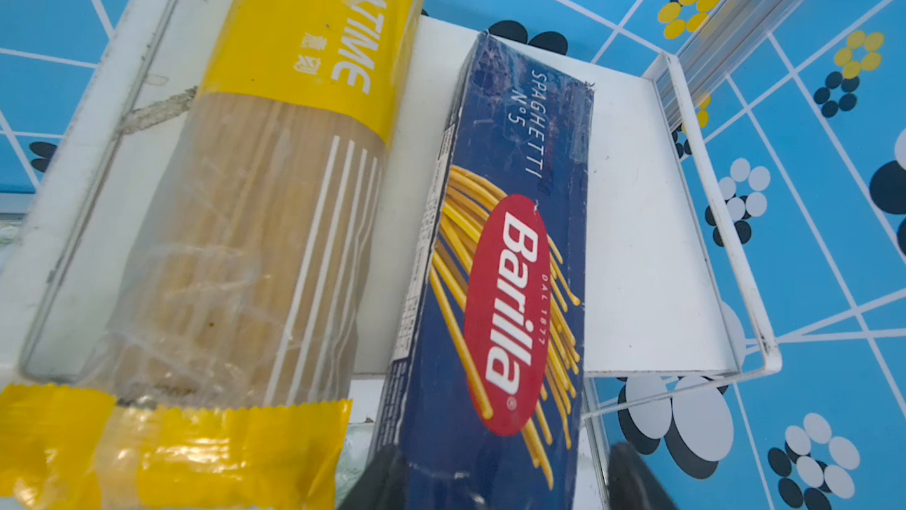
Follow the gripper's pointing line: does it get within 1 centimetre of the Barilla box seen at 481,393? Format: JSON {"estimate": false}
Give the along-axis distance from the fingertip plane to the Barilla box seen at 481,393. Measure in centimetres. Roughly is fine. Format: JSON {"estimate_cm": 4}
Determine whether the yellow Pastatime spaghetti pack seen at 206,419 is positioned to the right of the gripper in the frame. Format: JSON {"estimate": false}
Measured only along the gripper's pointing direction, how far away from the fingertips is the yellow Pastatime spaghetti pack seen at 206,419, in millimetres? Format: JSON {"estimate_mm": 13}
